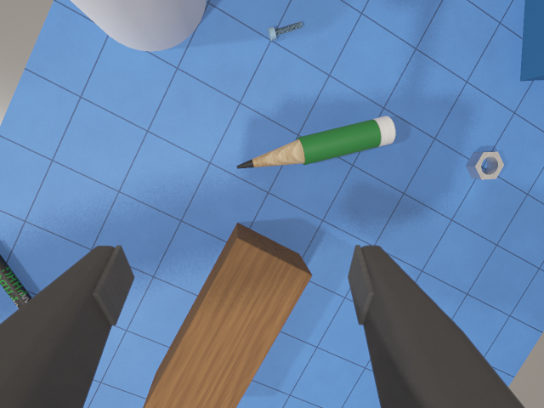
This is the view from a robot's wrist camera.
So how far away from us is the nut seen at column 490, row 167 in this picture? No need to be exact. 24cm
So how far away from us is the bolt seen at column 282, row 30 in this picture? No need to be exact. 21cm
So how far away from us is the marker seen at column 329, row 144 in this picture? No need to be exact. 21cm
So how far away from us is the block seen at column 230, row 324 in this picture? No need to be exact. 19cm
So how far away from us is point column 352, row 390 in this picture? No need to be exact. 26cm
So how far away from us is point column 214, row 19 in this picture? No need to be exact. 20cm
